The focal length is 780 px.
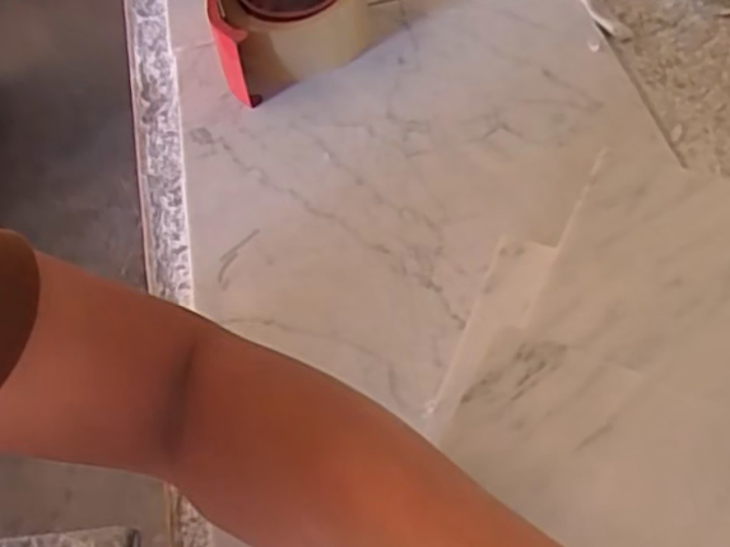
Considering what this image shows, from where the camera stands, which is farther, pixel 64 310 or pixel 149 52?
pixel 149 52

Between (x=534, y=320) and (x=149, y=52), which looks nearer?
(x=534, y=320)

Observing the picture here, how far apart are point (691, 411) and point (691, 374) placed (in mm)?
17

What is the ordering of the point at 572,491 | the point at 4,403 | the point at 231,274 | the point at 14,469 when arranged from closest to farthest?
the point at 4,403, the point at 572,491, the point at 231,274, the point at 14,469

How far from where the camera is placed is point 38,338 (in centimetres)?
25.7

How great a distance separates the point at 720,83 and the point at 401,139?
0.217 metres

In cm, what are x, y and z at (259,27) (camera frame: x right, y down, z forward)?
(-7.3, -17.0, 53.2)

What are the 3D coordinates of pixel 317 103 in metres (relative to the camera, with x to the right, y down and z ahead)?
(-0.033, -0.118, 0.539)

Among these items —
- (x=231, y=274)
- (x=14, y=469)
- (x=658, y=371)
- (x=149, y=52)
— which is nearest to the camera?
(x=658, y=371)

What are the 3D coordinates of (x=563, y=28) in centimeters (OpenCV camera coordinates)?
(14.2, -17.5, 55.0)

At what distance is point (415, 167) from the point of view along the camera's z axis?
499 mm

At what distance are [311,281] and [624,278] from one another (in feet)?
0.614

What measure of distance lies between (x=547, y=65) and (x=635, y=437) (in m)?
0.311

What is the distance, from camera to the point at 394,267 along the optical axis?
458mm

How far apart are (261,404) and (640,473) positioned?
0.139 meters

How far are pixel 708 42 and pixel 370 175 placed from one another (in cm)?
25.9

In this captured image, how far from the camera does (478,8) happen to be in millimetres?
580

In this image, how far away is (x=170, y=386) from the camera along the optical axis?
0.287 metres

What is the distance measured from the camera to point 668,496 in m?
0.278

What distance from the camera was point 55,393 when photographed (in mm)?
266

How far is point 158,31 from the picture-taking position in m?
0.632

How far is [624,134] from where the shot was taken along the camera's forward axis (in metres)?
0.487
